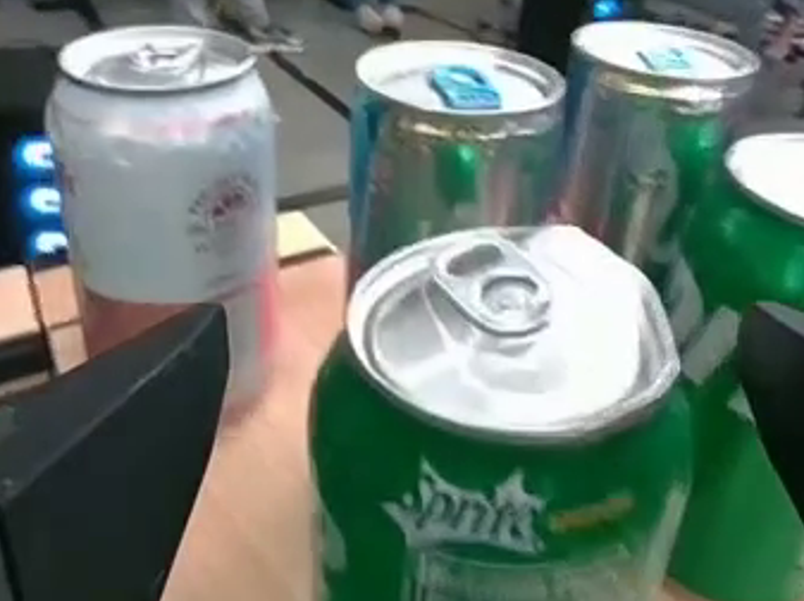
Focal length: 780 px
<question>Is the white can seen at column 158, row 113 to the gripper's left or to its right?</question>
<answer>left</answer>
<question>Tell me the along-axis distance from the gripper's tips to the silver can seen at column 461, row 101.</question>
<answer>8.4 cm</answer>
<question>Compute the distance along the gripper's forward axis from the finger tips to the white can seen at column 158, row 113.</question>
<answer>10.4 cm</answer>
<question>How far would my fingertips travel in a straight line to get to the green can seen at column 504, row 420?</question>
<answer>1.2 cm</answer>
